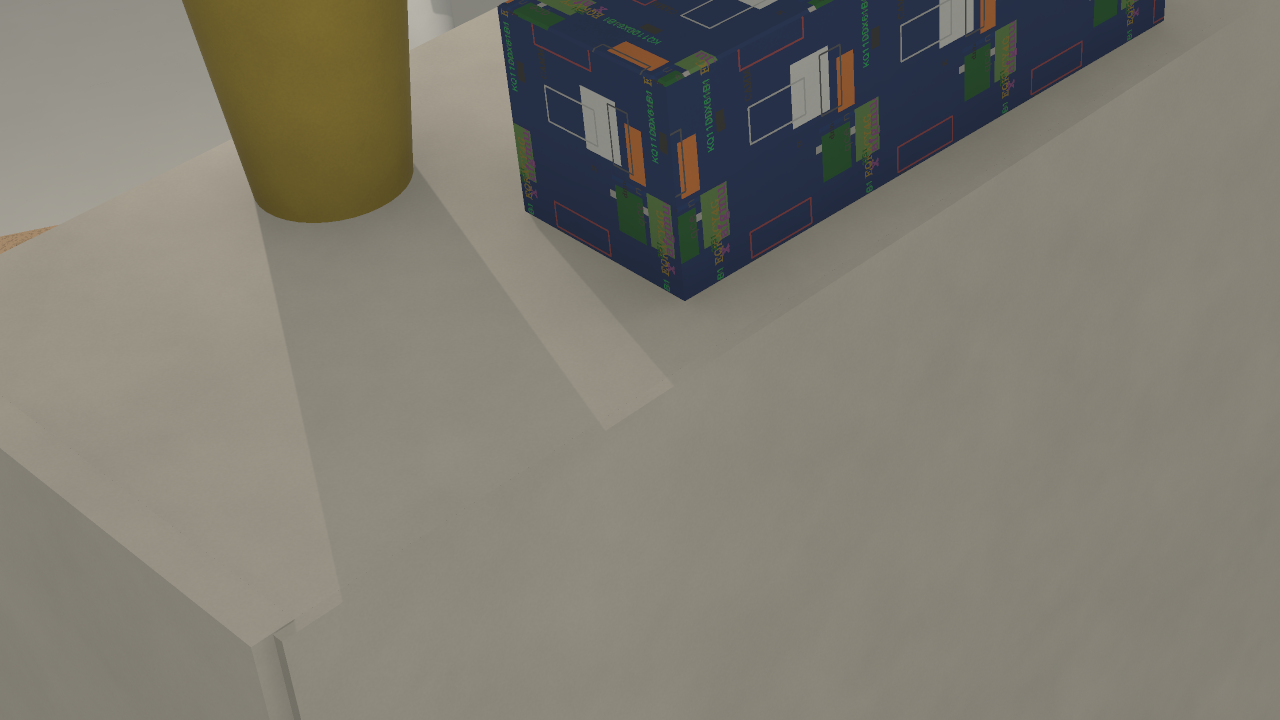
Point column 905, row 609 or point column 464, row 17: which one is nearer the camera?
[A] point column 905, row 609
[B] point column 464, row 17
A
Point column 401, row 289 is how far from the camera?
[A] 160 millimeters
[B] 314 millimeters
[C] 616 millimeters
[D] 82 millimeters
C
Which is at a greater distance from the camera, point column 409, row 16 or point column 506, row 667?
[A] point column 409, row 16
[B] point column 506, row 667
A
